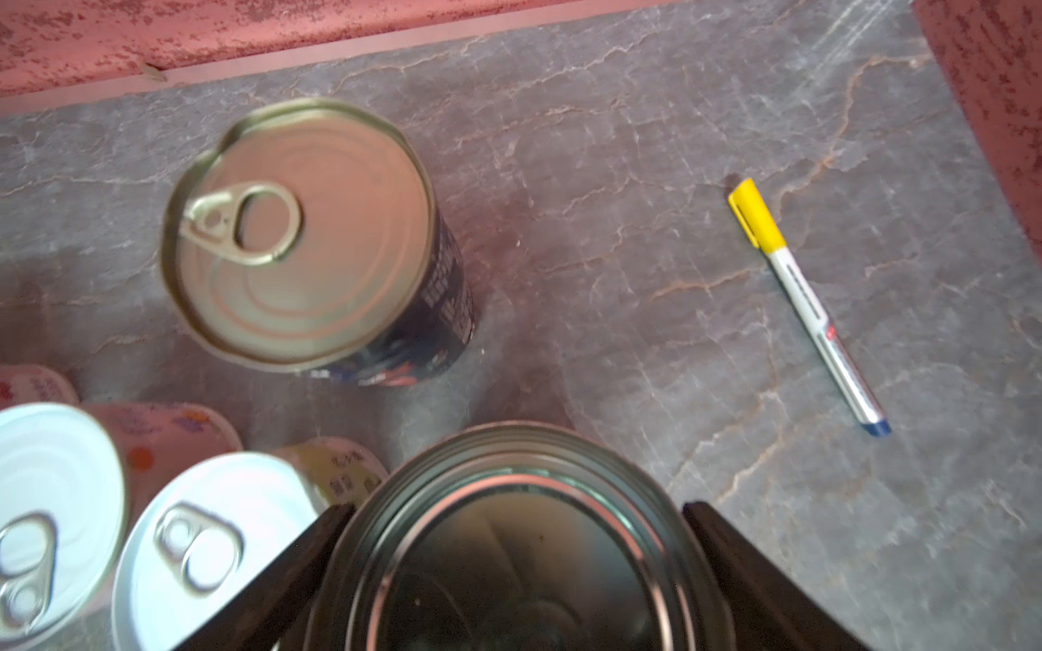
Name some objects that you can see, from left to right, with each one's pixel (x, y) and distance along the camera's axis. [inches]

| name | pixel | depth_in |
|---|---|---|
| white lid can | [211, 530] | 4.9 |
| yellow capped marker | [750, 210] | 8.1 |

